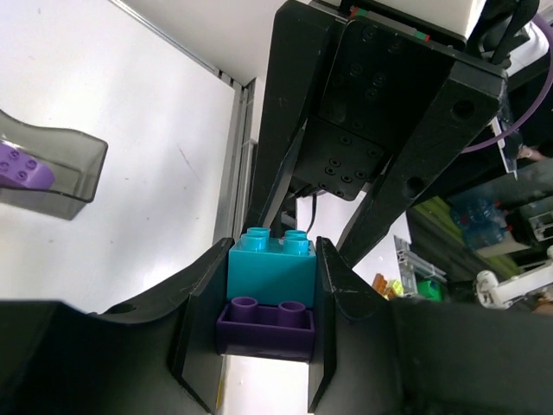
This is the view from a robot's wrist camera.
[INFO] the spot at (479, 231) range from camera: 3994 mm.
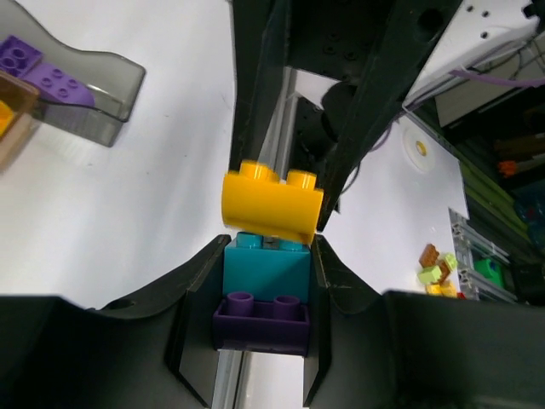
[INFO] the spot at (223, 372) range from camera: 366 mm.
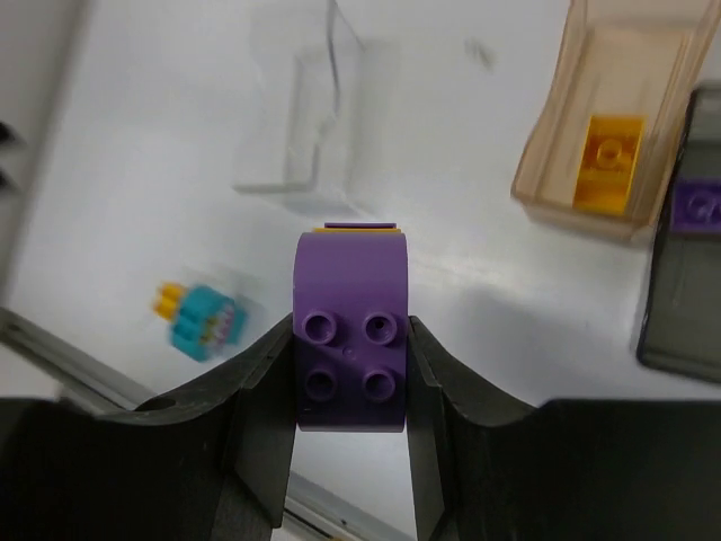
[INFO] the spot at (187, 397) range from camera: 80 mm.
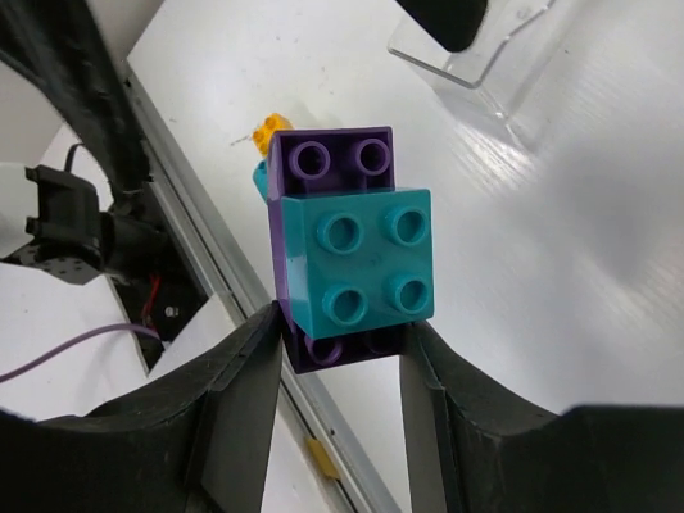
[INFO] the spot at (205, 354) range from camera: 106 mm.
